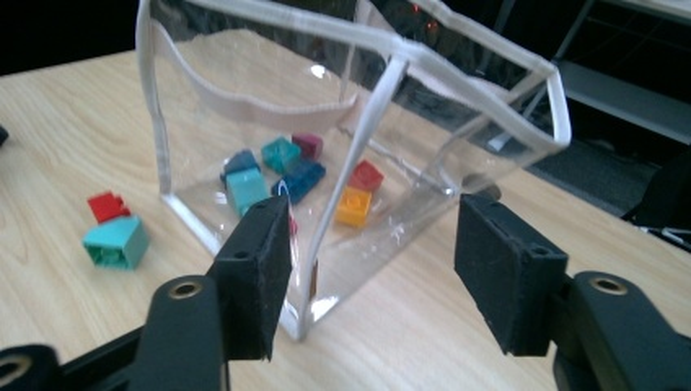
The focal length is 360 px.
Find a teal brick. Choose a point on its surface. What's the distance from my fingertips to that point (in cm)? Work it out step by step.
Where the fingertips would meet: at (372, 216), depth ~ 11.2 cm
Teal brick: at (116, 240), depth ~ 26.9 cm
Ahead = object depth - fingertip depth = 26.9 - 11.2 = 15.7 cm
Right of the fingertips ~ -18.3 cm
Down from the fingertips ~ 2.8 cm
Straight-line distance = sqrt(ahead**2 + right**2 + down**2) = sqrt(15.7**2 + (-18.3)**2 + 2.8**2) = 24.3 cm
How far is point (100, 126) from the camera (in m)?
0.41
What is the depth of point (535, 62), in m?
0.28
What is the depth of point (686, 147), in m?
1.70
